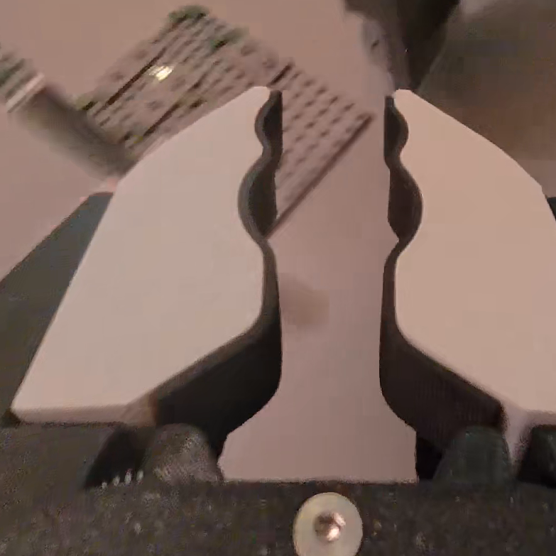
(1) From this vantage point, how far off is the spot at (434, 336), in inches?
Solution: It's about 2.9in away.
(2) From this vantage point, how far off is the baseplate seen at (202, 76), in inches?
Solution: It's about 10.7in away.
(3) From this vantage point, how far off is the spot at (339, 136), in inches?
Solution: It's about 9.4in away.
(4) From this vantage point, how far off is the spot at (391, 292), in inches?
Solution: It's about 3.1in away.
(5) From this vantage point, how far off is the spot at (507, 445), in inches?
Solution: It's about 2.6in away.
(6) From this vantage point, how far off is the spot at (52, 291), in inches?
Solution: It's about 3.2in away.
